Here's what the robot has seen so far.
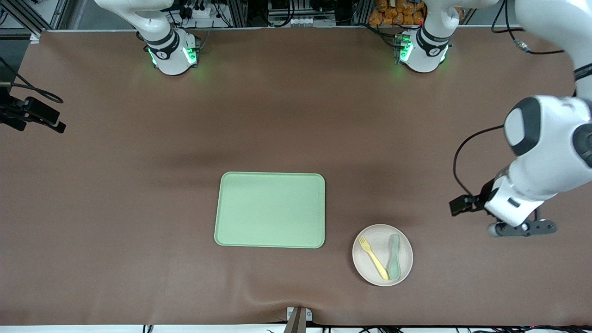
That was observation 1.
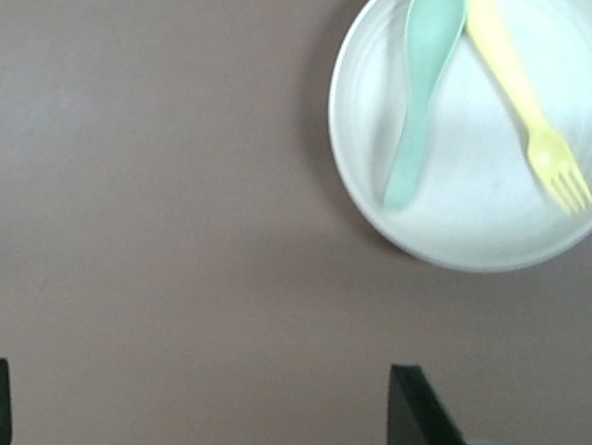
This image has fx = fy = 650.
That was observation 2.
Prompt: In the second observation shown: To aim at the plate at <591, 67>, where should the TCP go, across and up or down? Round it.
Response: Right by 9 in / up by 4 in

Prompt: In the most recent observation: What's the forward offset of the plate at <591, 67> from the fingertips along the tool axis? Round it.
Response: 10 in

